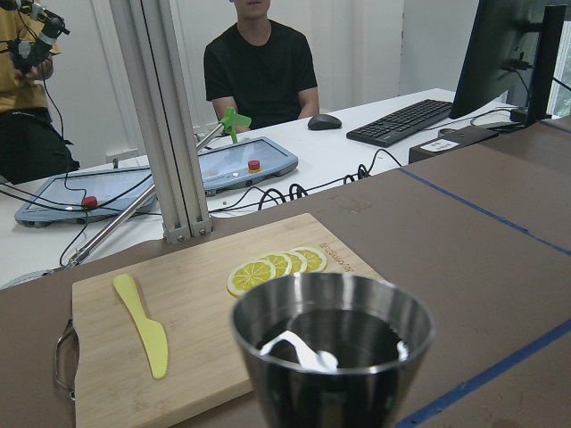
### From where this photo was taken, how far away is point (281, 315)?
About 12.6 centimeters.

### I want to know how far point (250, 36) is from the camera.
Roughly 160.8 centimeters from the viewpoint.

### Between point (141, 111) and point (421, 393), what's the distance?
Around 42.8 centimeters.

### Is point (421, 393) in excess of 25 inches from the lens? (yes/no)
no

